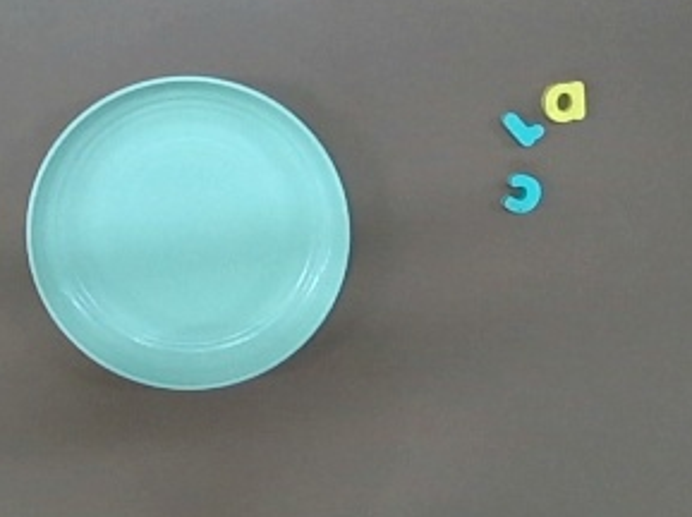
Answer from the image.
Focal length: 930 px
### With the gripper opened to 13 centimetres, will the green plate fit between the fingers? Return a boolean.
False

